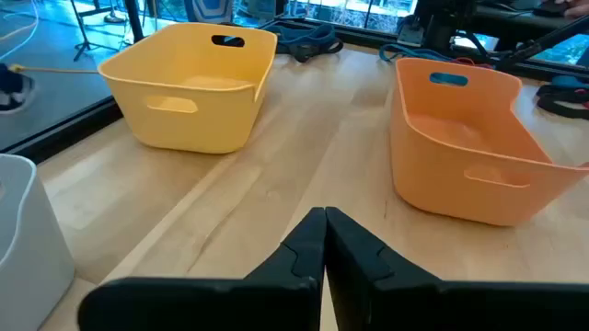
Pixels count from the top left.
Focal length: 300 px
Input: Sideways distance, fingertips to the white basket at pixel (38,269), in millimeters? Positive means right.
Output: -138
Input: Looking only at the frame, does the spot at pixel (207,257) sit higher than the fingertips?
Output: no
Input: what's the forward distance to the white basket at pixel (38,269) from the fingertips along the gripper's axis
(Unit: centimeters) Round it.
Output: 2
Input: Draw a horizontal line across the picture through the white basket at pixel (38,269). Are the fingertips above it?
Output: yes
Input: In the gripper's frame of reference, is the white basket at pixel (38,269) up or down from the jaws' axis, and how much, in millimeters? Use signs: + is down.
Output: 42
